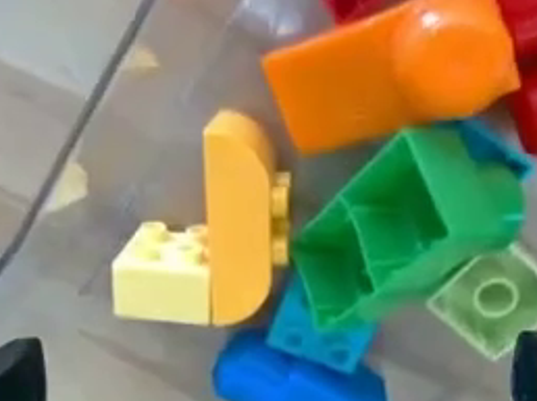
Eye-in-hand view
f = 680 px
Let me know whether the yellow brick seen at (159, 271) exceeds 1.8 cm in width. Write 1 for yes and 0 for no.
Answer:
1
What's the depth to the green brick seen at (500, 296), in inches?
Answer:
8.3 in.
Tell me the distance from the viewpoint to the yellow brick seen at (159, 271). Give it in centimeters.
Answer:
21.7 cm from the camera.
